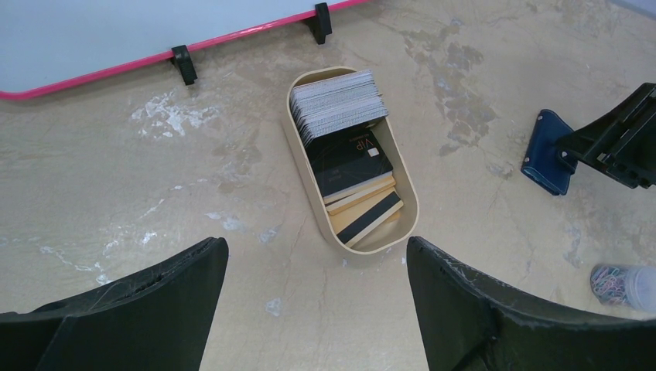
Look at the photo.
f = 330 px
The spot at pixel (379, 290) or the spot at pixel (610, 29): which one is nearer the camera? the spot at pixel (379, 290)
What's the depth to the spot at pixel (374, 286)? No need to be exact. about 0.36 metres
camera distance: the spot at pixel (357, 90) less than the spot at pixel (574, 265)? Return a boolean. true
Give me the depth of the spot at pixel (257, 30). No need to be exact. about 0.33 metres
